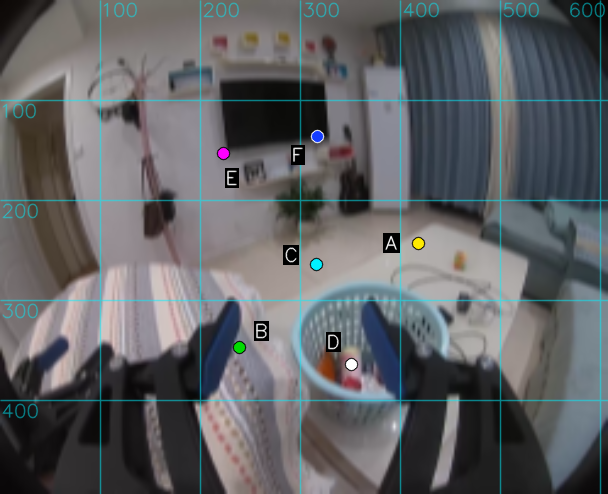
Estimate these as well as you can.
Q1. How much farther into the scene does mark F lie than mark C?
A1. 32 cm

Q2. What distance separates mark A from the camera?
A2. 112 cm

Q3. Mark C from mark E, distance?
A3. 118 cm

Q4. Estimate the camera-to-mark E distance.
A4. 174 cm

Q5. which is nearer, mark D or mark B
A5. mark B

